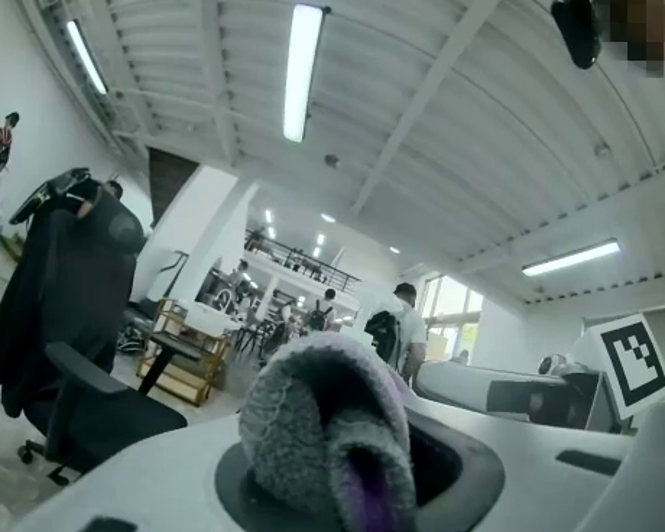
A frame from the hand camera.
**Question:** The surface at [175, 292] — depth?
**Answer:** 2.29 meters.

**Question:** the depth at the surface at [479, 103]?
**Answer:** 1.29 meters.

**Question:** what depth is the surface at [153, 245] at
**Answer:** 2.64 meters.

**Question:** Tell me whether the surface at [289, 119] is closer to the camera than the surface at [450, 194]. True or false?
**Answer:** True.

